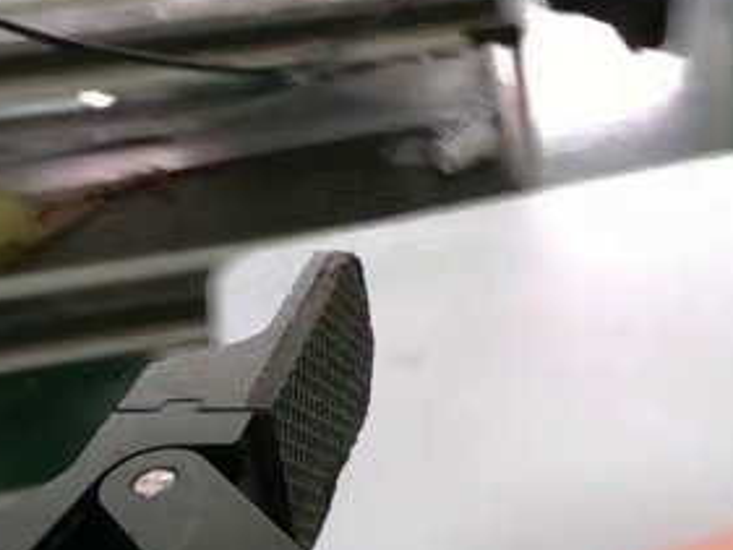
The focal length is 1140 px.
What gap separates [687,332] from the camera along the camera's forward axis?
93.6 cm

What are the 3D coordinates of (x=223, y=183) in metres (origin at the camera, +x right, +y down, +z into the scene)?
(-0.202, -0.138, 1.802)

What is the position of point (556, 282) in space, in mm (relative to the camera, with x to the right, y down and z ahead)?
(171, 8, 1017)

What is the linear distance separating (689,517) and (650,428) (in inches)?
3.60

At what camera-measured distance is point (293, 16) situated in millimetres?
1430

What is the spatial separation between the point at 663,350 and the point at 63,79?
850mm

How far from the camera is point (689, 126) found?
95.01 inches

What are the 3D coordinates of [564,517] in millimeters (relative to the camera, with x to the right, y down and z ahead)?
(141, 173, 808)

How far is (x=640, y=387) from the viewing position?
0.894 m

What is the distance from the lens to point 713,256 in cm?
101.0

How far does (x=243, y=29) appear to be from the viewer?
1.436 meters

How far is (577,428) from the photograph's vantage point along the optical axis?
34.39 inches

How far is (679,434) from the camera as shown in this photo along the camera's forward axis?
2.786 feet

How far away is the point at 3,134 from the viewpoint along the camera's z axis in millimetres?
2008

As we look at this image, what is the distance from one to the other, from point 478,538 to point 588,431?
125 mm

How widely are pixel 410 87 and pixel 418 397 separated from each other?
3.443 feet
